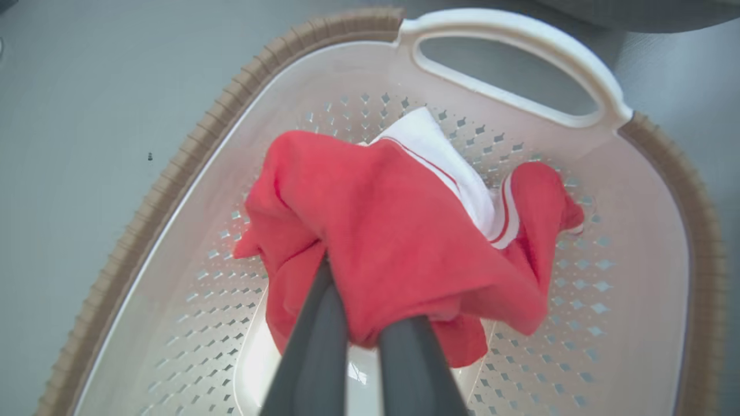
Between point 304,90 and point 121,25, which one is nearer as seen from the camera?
point 304,90

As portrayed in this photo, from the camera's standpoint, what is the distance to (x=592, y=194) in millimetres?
153

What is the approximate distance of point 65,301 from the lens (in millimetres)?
259

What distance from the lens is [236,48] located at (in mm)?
322

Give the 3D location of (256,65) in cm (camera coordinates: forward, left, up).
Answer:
(13.8, 5.6, 6.6)

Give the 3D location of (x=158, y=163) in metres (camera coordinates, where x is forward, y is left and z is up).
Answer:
(0.292, 0.223, 0.039)

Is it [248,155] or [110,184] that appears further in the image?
[110,184]

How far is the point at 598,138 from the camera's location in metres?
0.135

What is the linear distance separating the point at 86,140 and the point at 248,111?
28.6 cm

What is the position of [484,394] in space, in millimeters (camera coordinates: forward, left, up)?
(197, -81, -138)

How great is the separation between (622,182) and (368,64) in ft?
0.474

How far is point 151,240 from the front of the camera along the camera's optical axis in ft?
0.437

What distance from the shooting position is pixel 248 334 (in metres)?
0.250

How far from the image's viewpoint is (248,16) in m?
0.333

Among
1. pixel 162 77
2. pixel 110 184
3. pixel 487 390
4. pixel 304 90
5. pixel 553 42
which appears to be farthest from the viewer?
pixel 162 77

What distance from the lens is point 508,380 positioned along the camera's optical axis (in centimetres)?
18.5

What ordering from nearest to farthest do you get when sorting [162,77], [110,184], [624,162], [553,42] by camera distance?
[553,42]
[624,162]
[110,184]
[162,77]

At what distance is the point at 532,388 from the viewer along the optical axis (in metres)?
0.166

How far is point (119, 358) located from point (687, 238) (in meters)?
0.274

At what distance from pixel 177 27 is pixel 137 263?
1.086ft

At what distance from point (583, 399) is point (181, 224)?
223 millimetres

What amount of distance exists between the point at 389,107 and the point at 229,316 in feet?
0.659

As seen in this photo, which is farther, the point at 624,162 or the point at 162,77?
the point at 162,77
